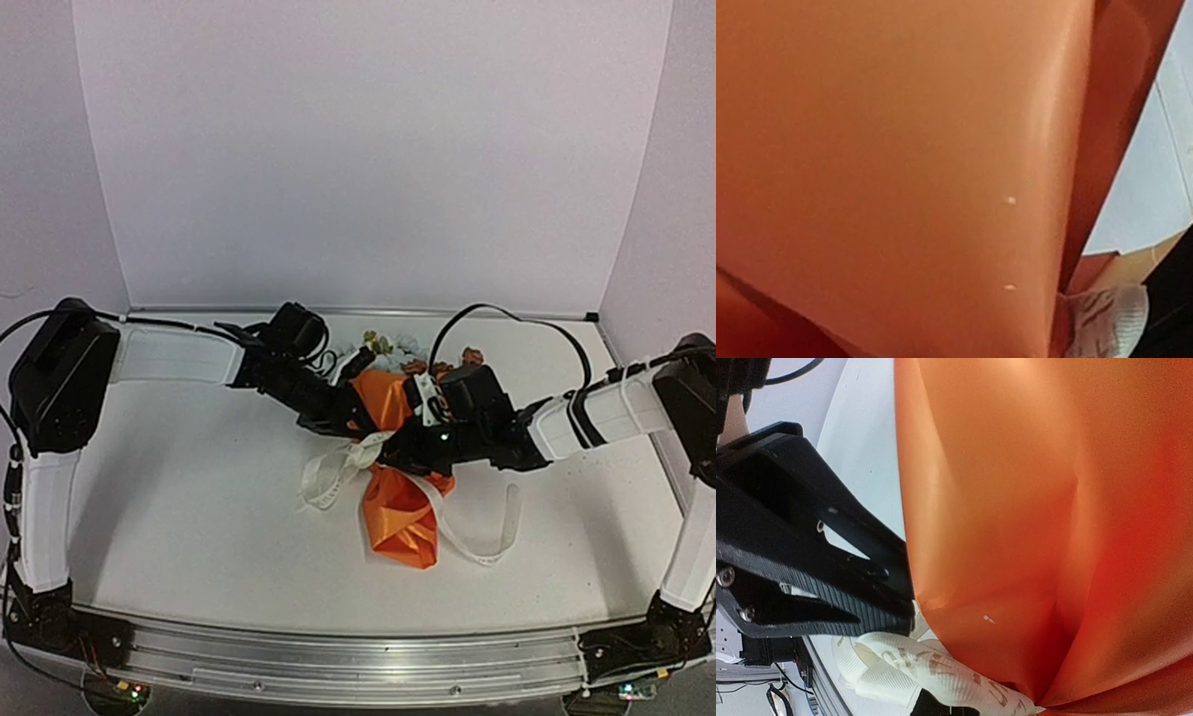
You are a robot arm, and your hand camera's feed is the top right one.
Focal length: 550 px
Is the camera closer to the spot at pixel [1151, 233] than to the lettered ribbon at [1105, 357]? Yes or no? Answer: No
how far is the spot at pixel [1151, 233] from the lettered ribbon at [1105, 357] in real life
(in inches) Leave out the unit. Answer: 7.6
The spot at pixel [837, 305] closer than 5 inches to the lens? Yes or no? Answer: Yes
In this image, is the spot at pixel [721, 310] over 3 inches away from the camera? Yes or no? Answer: Yes
